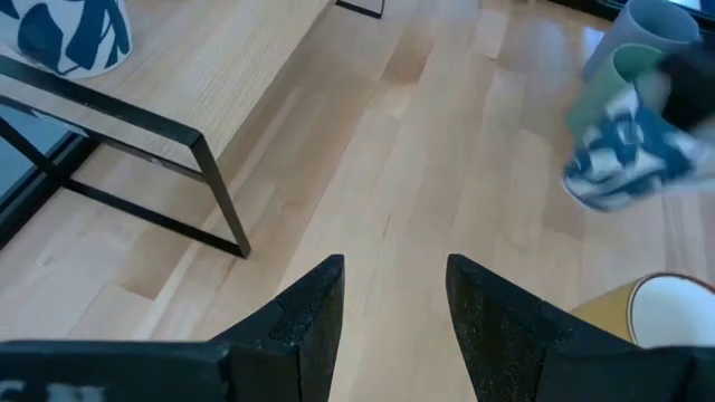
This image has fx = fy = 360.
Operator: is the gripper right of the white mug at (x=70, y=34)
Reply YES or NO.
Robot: YES.
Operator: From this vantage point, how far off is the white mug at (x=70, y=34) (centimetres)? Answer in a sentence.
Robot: From where the picture was taken, the white mug at (x=70, y=34) is about 20.7 cm away.
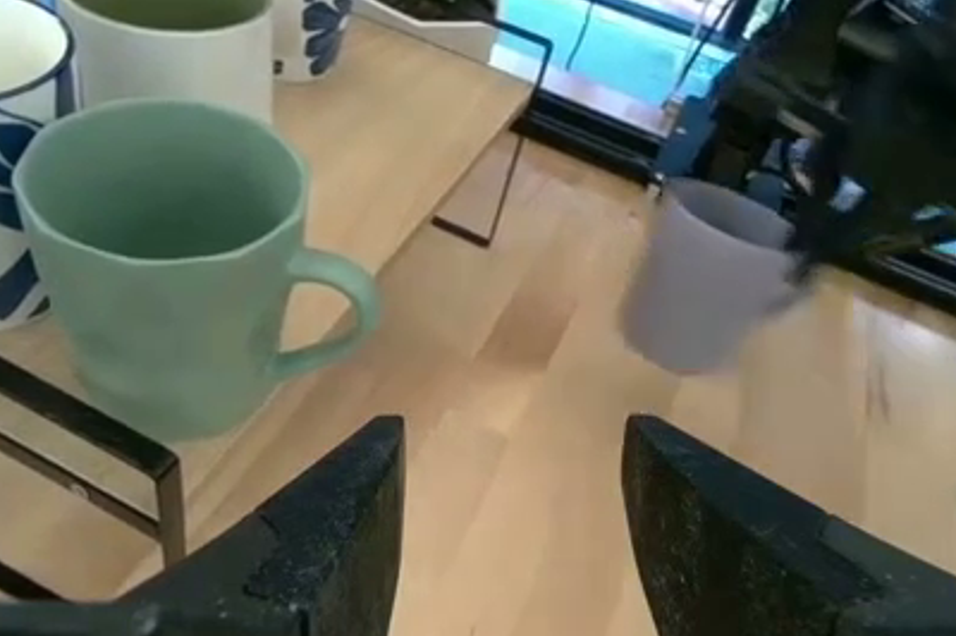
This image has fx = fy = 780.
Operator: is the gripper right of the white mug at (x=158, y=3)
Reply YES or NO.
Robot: YES.
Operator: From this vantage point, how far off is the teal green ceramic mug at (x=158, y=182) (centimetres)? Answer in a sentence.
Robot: From where the picture was taken, the teal green ceramic mug at (x=158, y=182) is about 27.6 cm away.
